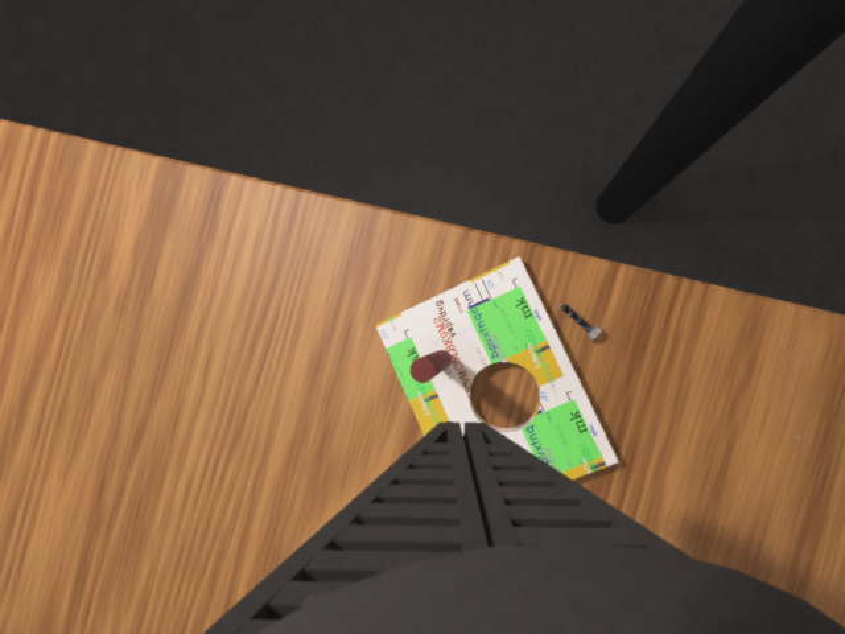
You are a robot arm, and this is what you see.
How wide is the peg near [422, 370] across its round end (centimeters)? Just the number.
1
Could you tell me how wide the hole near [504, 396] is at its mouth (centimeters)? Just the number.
3
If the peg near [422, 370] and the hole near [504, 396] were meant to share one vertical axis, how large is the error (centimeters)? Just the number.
4
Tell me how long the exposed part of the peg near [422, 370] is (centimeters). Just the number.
6
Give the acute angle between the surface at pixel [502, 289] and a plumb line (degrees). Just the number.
90
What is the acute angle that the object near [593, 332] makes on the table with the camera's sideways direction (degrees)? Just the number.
42
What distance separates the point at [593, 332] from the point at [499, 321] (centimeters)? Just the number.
4
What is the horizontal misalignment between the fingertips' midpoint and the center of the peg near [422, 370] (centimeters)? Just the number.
2
